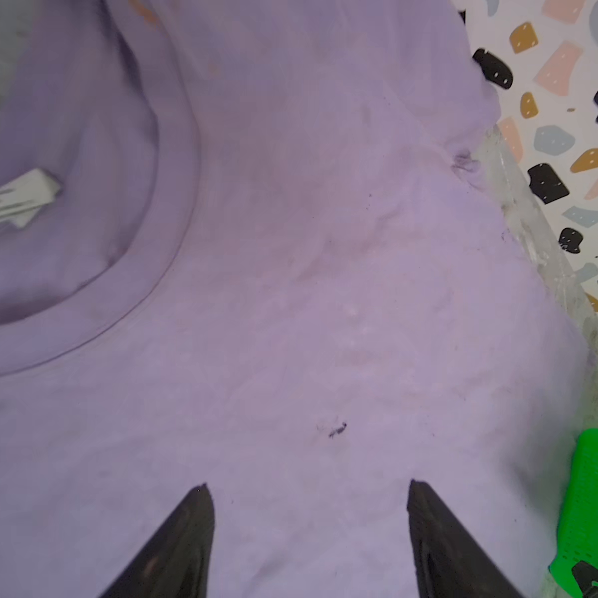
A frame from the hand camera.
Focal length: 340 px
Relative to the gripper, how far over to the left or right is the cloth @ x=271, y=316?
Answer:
Left 0.024 meters.
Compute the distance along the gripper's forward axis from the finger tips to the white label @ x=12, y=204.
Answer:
0.088 meters.
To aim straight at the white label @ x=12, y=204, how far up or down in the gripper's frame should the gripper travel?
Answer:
Up 0.062 meters.
